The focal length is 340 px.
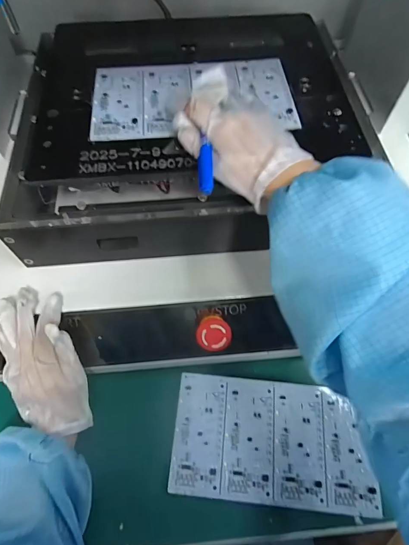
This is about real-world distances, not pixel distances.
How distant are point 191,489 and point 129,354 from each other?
0.267 metres

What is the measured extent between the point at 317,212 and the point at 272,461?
281 millimetres

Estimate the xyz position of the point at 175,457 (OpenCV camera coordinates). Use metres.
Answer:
(-0.032, 0.204, 0.366)

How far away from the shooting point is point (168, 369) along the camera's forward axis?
1.456ft

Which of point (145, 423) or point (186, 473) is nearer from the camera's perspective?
point (186, 473)

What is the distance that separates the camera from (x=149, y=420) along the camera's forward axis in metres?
0.417

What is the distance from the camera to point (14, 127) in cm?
40.9

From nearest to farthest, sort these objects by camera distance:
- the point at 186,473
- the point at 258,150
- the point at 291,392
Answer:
1. the point at 258,150
2. the point at 186,473
3. the point at 291,392

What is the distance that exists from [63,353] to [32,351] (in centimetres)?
3.1

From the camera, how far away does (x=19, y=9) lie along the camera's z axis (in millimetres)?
536

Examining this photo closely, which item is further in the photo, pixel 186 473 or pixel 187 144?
pixel 186 473

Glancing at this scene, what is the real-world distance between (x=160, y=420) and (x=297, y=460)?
169 millimetres

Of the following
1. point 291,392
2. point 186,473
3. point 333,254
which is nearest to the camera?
point 333,254

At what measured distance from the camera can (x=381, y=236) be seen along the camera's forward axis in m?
0.228

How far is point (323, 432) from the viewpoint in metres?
0.381

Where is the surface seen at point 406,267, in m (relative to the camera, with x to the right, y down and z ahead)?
(0.136, -0.003, 0.227)

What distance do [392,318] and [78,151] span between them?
321 millimetres

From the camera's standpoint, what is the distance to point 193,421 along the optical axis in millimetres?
384

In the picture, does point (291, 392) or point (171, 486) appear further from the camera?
point (291, 392)

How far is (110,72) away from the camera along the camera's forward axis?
16.02 inches

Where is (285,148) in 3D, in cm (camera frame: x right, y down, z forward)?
(6.8, -10.3, 28.3)

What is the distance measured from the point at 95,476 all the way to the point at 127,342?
23.8cm

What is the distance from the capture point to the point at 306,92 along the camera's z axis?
377 mm
